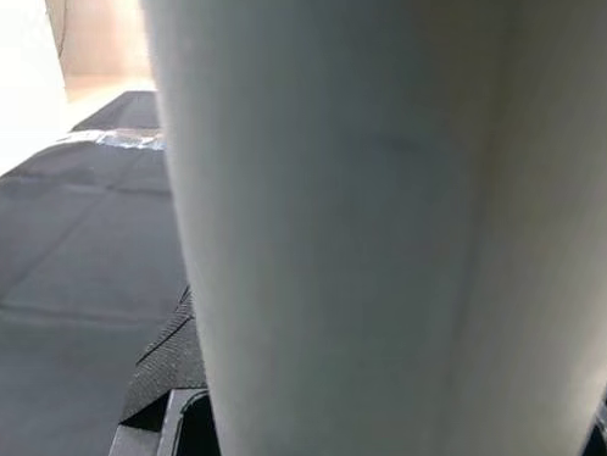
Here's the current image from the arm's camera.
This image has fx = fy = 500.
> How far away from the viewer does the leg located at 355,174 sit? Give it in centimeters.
Around 4.2cm
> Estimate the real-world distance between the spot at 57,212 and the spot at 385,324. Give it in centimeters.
Around 54.8cm
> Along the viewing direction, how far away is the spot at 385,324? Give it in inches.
Around 1.9in
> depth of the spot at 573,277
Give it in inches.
Around 1.8in
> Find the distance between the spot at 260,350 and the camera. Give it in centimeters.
Around 5.3cm
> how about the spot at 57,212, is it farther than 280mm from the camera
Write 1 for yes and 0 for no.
1
